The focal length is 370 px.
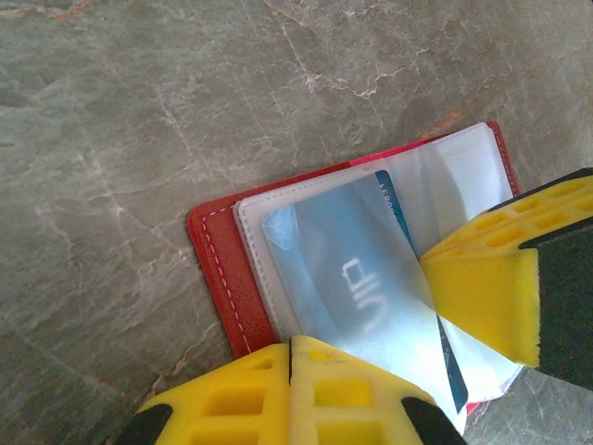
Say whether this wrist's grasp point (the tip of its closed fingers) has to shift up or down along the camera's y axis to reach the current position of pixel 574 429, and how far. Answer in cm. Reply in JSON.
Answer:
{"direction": "down", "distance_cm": 7.3}

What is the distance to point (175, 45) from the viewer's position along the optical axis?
9.5 cm

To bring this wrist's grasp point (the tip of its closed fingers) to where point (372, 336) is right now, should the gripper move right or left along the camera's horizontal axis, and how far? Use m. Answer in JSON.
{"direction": "right", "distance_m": 0.022}

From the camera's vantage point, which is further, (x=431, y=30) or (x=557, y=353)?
(x=431, y=30)

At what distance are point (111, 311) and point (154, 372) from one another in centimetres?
1.6

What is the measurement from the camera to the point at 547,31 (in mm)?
256

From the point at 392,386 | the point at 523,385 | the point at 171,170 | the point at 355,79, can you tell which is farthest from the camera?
the point at 523,385

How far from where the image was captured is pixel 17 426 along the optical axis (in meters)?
0.066

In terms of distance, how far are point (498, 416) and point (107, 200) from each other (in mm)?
171

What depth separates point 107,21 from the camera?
86 millimetres

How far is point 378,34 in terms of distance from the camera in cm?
14.5

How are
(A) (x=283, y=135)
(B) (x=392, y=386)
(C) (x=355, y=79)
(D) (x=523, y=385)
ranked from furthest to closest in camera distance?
(D) (x=523, y=385) → (C) (x=355, y=79) → (A) (x=283, y=135) → (B) (x=392, y=386)

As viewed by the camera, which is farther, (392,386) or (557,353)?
(557,353)

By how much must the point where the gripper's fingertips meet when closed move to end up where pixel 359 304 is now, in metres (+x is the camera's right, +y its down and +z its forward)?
(0.018, -0.011, 0.011)

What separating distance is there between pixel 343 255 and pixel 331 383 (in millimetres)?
42

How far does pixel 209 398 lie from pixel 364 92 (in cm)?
11.4

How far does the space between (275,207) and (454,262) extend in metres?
0.058

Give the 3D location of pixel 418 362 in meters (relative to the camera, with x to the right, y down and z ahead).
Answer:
(0.039, 0.043, 0.113)

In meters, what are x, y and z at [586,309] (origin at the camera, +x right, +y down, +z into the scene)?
(0.074, 0.021, 0.090)

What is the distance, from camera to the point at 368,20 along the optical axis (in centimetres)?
14.2

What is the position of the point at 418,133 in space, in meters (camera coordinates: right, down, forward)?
(0.052, -0.037, 0.150)

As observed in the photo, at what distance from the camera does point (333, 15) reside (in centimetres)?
13.1

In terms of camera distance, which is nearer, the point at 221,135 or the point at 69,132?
the point at 69,132

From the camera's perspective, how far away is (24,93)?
7.4 centimetres

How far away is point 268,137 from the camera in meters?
0.107

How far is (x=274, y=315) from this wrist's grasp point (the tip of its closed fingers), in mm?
12
